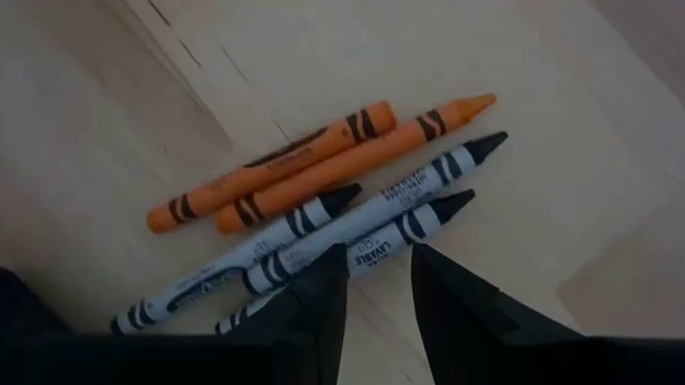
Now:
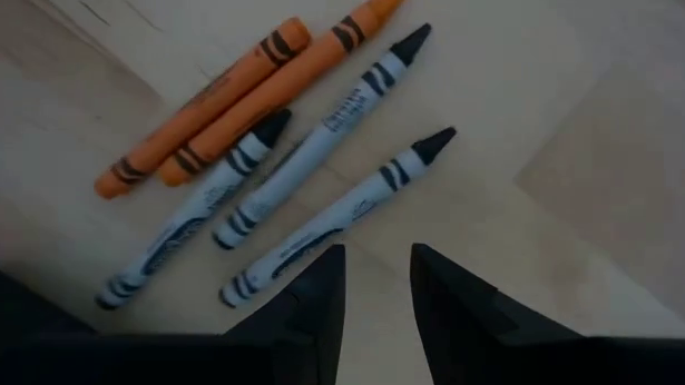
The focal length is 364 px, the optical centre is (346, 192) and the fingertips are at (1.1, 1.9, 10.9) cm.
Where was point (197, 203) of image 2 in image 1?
[244, 252]
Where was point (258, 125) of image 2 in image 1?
[326, 192]
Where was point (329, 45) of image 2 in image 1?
[411, 131]
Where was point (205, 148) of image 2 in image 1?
[268, 204]
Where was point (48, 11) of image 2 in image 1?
[146, 41]
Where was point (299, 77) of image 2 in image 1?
[375, 155]
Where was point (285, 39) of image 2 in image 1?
[372, 120]
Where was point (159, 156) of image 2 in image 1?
[219, 202]
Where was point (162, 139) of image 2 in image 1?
[227, 188]
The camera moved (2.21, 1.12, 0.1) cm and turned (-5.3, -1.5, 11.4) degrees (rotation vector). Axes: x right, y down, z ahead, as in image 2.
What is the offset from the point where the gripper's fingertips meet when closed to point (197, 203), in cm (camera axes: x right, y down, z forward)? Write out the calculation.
In image 1: (244, 252)
Lens distortion: small
Corrected for the turn = (244, 252) rotated by (5.3, 1.5, -11.4) degrees = (266, 235)
Shift in x = 266 - 197 = 69 px
Pixels from centre = 266 - 346 = -80 px
Depth = (focal length * move right - pixels from centre * move ahead) / shift = (364 * 2.21 - (-80) * 0.1) / 69 = (804.44 - (-8)) / 69 = 812.44 / 69 = 11.8 cm
Right of the camera = (x - centre x) * depth / focal length = (197 - 346) * 11.8 / 364 = -4.8 cm
Down from the camera = (y - centre y) * depth / focal length = (203 - 192) * 11.8 / 364 = 0.4 cm
Offset = (right, down, depth) - fingertips = (-4.8, 0.4, 11.8) - (1.1, 1.9, 10.9) = (-5.9, -1.5, 0.9) cm
Would closing now pinch that exact spot? no
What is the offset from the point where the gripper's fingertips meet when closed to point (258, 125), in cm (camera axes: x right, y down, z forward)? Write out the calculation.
In image 1: (326, 192)
Lens distortion: small
Corrected for the turn = (326, 192) rotated by (5.3, 1.5, -11.4) degrees = (332, 161)
Shift in x = 332 - 258 = 74 px
Pixels from centre = 332 - 346 = -14 px
Depth = (focal length * move right - pixels from centre * move ahead) / shift = (364 * 2.21 - (-14) * 0.1) / 74 = (804.44 - (-1.4)) / 74 = 805.84 / 74 = 10.9 cm
Right of the camera = (x - centre x) * depth / focal length = (258 - 346) * 10.9 / 364 = -2.6 cm
Down from the camera = (y - centre y) * depth / focal length = (125 - 192) * 10.9 / 364 = -2.0 cm
Offset = (right, down, depth) - fingertips = (-2.6, -2.0, 10.9) - (1.1, 1.9, 10.9) = (-3.7, -3.9, 0.0) cm
Would closing now pinch that exact spot? no
